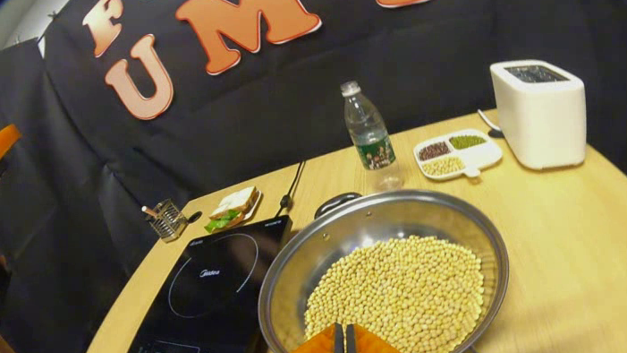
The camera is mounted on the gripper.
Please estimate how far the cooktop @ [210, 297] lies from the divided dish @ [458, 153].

The distance is about 19.3 in.

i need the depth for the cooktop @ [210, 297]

Around 13.0 in.

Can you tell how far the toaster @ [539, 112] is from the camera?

I'd say 11.7 in.

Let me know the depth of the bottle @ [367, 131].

I'd say 17.0 in.

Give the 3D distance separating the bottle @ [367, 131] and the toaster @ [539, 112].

Approximately 10.4 in.

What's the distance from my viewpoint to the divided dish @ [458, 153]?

Somewhere near 19.0 in.

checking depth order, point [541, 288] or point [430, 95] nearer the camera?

The closer one is point [541, 288].

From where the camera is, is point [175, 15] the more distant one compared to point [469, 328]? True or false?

true

